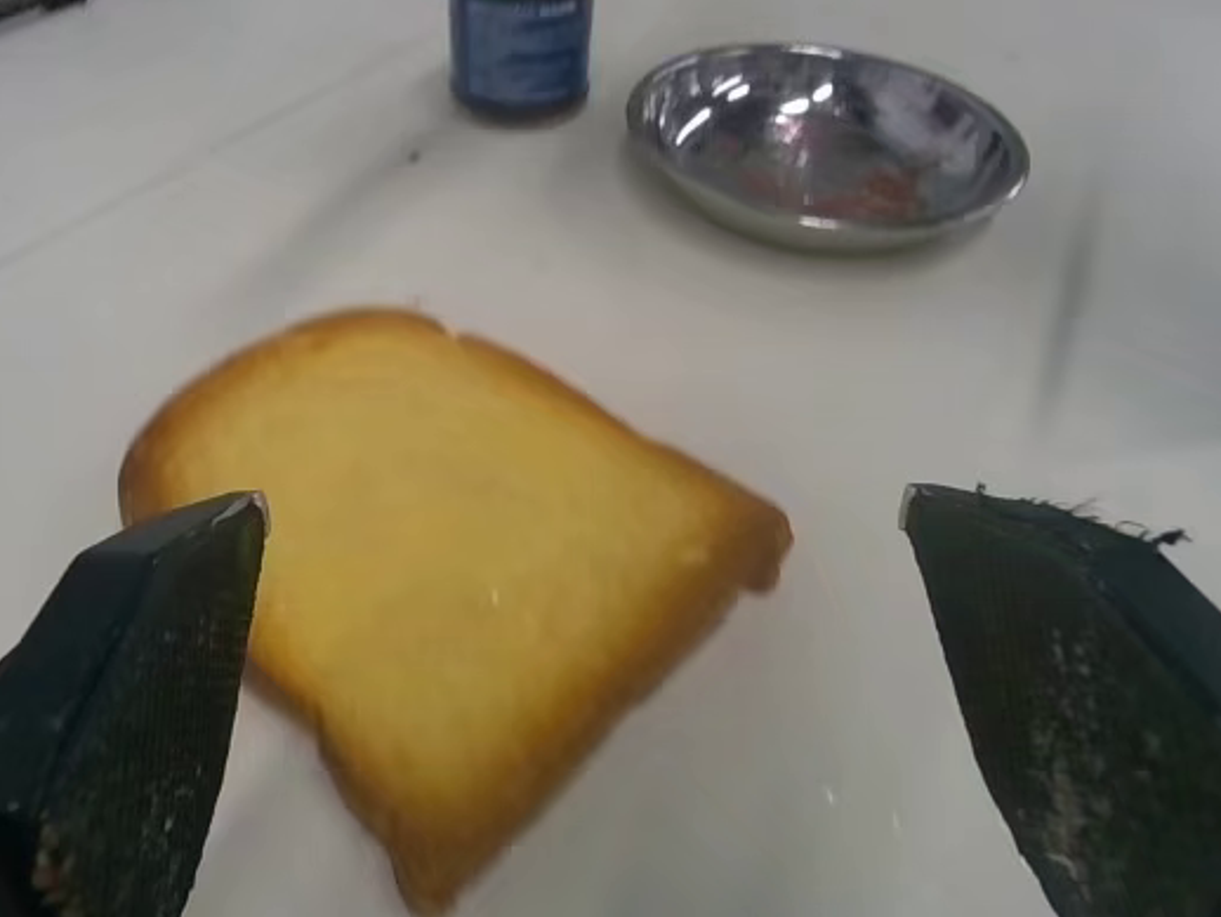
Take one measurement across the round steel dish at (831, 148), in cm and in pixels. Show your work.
True size ≈ 13.1 cm
Edge pixels: (642, 148), (1026, 148)
Apparent size = 1026 - 642 = 384 px
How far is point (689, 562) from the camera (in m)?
0.20
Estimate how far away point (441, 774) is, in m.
0.16
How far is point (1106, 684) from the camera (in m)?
0.07
